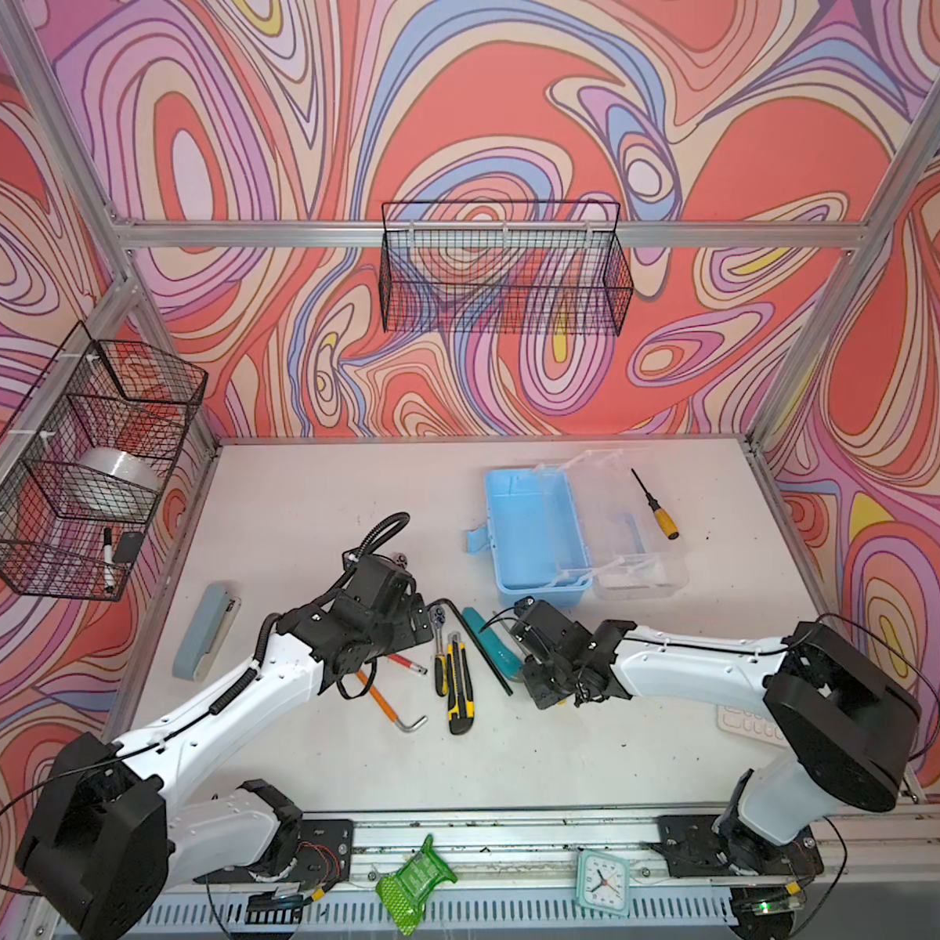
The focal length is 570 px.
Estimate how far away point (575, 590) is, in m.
0.94
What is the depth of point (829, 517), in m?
1.06
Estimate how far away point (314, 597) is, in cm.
65.0
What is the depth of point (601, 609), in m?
0.99
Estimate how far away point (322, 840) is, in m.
0.75
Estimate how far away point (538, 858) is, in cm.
74.6
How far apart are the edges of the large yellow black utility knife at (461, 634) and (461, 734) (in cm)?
15.2
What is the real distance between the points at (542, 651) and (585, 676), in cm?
8.6
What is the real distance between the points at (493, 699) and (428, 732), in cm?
11.1
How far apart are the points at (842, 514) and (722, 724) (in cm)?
45.2
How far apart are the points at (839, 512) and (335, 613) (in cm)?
90.6
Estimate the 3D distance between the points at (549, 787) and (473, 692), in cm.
17.0
